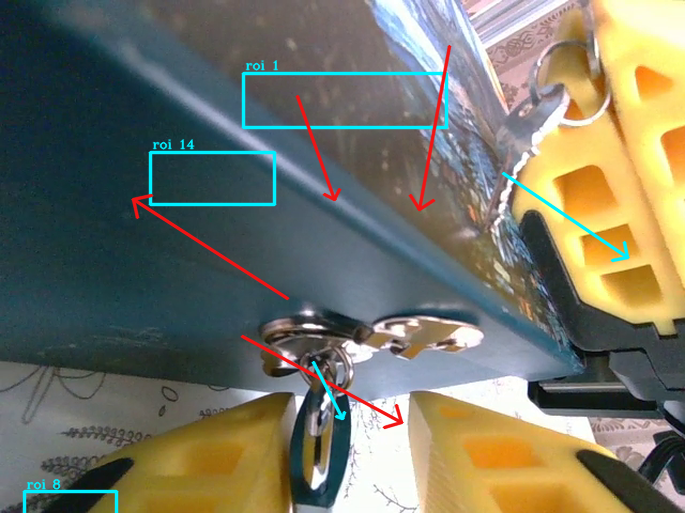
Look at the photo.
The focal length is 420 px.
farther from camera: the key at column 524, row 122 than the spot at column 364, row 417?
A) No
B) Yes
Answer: A
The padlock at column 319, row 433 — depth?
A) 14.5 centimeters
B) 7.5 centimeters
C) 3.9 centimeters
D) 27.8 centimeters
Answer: B
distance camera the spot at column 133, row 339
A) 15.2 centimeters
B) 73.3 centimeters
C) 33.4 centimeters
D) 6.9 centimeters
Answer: D
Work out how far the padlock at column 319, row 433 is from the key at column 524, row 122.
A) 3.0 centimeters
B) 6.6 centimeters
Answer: B
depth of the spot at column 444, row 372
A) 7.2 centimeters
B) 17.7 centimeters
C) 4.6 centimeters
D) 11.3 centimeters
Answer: D
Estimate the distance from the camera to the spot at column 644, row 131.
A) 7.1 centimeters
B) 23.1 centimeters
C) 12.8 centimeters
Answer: A
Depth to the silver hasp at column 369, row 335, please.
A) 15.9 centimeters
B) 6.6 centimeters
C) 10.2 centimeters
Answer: B
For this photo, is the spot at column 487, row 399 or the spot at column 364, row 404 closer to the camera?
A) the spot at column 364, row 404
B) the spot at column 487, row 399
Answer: A
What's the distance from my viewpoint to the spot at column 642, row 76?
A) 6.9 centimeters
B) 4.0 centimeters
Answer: A
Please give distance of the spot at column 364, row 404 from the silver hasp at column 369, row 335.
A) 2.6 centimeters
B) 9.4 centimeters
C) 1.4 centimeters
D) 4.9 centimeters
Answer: B
